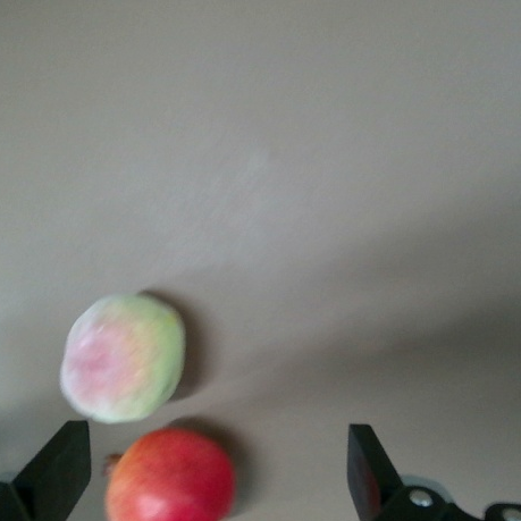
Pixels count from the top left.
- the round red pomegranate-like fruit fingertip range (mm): 106
